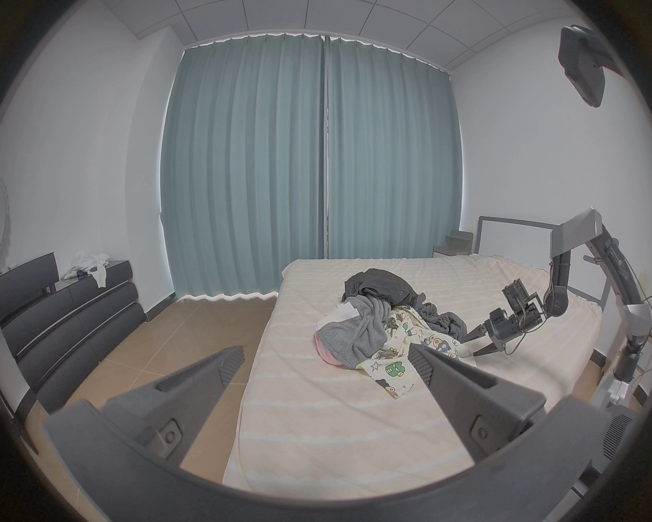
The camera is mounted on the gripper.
What's the depth to the surface at (x=256, y=312)?
Options: 0.9m | 1.5m
Answer: 1.5m
Check: the surface at (x=259, y=317) nearer than 2.9m to camera?
Options: Yes | No
Answer: Yes
Estimate depth: the surface at (x=202, y=288).
Options: 5.7m | 1.6m | 3.0m | 10.8m
Answer: 1.6m
